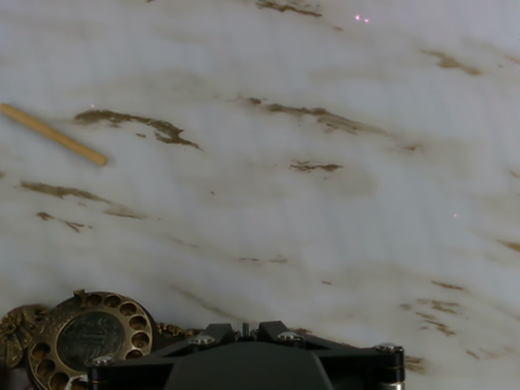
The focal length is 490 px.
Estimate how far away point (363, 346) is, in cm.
42.9
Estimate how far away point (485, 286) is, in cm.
43.1
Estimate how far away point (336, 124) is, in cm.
43.0
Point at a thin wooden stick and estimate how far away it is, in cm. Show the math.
Pixel: (10, 112)
Edge pixels: (0, 106), (105, 162)
Span in pixels = sqrt((105 - 0)^2 + (162 - 106)^2) = 119 px
Real span ≈ 10.2 cm
Distance = focal length * real span / span in pixels = 490 * 10.2 / 119 = 42.0 cm
